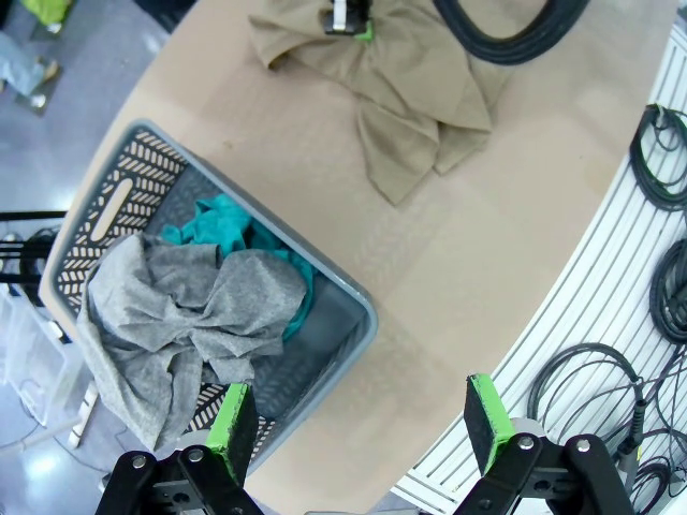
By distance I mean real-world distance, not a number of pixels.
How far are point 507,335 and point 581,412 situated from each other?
286 millimetres

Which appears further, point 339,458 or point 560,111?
point 339,458

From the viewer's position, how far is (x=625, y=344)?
0.514m

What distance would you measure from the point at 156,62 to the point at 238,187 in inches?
9.23

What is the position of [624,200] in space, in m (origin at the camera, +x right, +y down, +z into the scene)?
(0.451, -0.097, 0.508)

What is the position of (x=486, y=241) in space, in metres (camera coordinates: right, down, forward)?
(0.157, -0.020, 0.409)

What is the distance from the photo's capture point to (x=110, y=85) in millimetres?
1420

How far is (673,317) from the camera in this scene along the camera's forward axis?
1.587ft

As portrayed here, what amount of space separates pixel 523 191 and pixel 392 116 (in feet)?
0.550

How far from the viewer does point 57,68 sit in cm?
144.2

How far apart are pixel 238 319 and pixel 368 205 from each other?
19.1cm

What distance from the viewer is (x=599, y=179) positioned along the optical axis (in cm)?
38.7

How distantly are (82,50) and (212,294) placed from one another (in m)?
1.962

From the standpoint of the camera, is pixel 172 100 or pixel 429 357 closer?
pixel 429 357

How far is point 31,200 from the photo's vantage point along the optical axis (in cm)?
150.7

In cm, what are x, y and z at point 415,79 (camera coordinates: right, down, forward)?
(7.3, -18.2, 36.0)

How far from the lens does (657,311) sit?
491mm

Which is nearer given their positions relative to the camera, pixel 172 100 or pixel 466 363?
pixel 466 363

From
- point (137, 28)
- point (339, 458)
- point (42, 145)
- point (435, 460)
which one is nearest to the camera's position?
point (339, 458)

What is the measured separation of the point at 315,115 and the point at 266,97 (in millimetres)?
66

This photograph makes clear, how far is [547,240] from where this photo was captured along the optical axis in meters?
0.399

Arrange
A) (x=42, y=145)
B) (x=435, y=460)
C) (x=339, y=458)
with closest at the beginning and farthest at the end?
(x=339, y=458) < (x=435, y=460) < (x=42, y=145)

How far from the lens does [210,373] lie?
36.3cm
